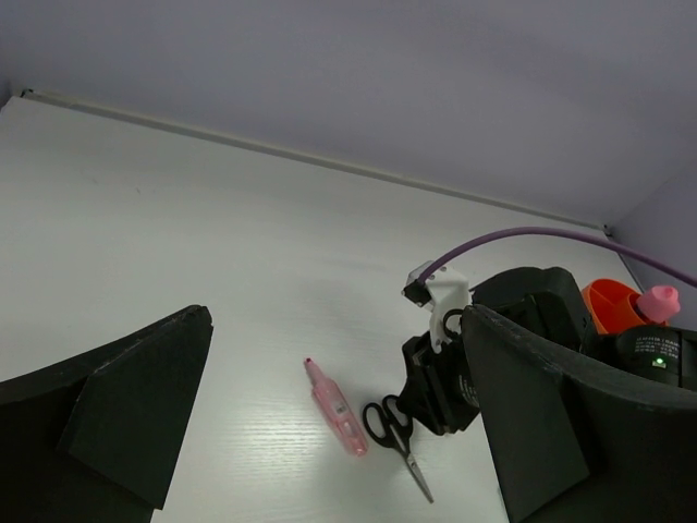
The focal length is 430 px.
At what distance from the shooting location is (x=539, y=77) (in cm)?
68.1

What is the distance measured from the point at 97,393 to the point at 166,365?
3.0cm

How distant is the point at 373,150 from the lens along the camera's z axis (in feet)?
2.489

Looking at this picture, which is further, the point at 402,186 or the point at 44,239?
the point at 402,186

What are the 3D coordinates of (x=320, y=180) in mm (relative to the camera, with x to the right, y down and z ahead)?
(-50, -141, 690)

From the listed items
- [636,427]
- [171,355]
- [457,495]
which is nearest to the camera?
[636,427]

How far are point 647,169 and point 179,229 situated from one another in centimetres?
89.4

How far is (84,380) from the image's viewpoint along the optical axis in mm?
82

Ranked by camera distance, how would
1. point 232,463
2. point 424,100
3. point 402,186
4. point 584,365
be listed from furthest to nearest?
point 402,186
point 424,100
point 232,463
point 584,365

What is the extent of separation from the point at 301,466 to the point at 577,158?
75.3 centimetres

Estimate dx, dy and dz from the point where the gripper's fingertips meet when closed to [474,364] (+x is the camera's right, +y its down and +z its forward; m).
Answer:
(0.046, 0.016, -0.009)

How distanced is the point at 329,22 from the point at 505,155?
402mm

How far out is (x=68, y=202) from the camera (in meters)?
0.495

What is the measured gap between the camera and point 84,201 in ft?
1.658

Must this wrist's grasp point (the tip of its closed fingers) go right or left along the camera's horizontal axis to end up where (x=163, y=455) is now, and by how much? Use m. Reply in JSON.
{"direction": "left", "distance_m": 0.045}

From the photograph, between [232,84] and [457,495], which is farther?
[232,84]

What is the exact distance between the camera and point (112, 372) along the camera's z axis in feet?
0.297

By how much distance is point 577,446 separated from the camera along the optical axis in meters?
0.075

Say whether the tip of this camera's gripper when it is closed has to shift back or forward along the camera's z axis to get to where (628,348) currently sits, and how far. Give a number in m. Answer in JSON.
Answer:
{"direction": "forward", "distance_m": 0.151}

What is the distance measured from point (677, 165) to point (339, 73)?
72.0cm

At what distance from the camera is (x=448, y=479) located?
0.456 meters

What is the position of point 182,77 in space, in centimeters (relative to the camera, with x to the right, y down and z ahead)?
(-25.1, -28.1, 62.7)

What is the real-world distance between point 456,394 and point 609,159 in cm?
68.7

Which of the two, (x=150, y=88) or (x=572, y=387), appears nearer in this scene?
(x=572, y=387)

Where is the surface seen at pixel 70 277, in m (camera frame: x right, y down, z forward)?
(-0.294, 0.010, 0.440)

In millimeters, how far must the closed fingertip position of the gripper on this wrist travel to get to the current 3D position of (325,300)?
398

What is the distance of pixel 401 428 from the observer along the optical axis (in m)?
0.471
